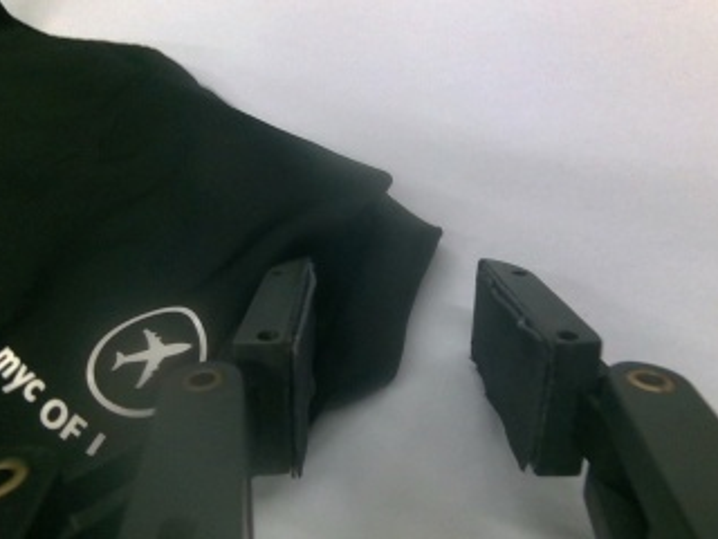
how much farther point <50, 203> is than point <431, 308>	3.5 cm.
